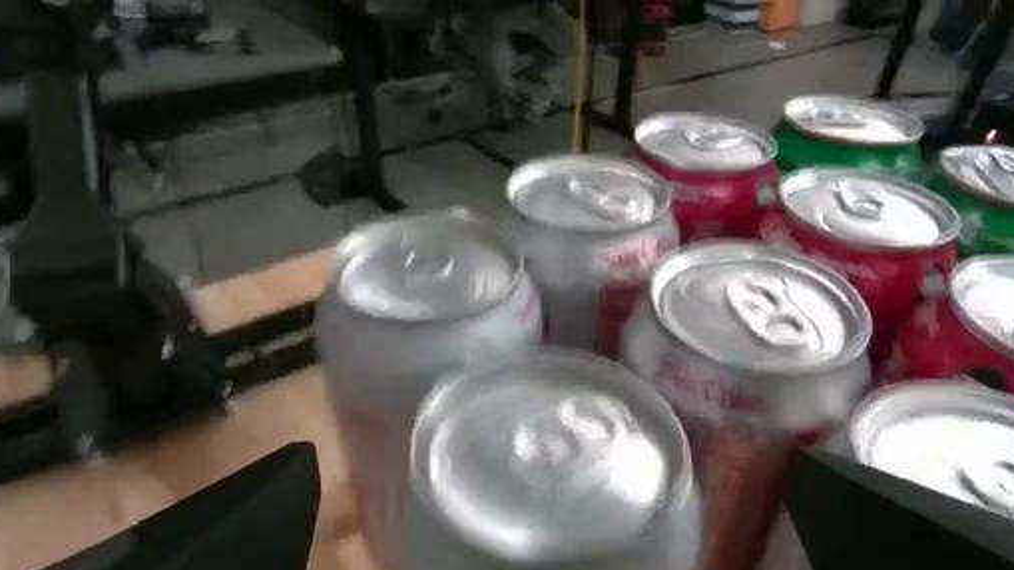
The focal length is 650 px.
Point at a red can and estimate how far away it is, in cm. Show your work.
Pixel: (865, 220)
Endpoints: (782, 183), (920, 291)
Size in the image = sqrt((920 - 782)**2 + (291 - 183)**2) = 175 px
True size ~ 5.6 cm
Distance from the camera = focal length * true size / size in the image = 650 * 5.6 / 175 = 20.8 cm
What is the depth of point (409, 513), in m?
0.123
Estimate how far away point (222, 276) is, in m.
2.225
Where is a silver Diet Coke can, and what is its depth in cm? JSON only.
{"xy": [427, 309], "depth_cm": 16.0}
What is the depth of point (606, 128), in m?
3.265
